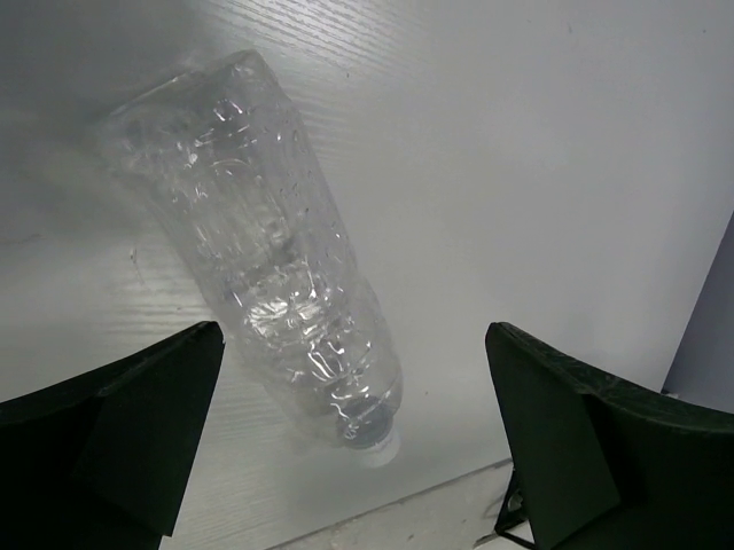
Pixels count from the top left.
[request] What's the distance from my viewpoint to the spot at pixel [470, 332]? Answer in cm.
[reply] I'd estimate 32.8cm.
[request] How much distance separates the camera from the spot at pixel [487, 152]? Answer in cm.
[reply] It's 28.0cm away.
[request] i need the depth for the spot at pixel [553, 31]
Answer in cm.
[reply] The depth is 28.0cm.
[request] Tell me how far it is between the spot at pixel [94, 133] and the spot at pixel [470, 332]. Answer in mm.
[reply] Straight line: 258mm.
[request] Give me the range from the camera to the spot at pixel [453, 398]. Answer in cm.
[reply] Approximately 34.2cm.
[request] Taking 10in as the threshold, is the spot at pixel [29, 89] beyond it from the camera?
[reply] no
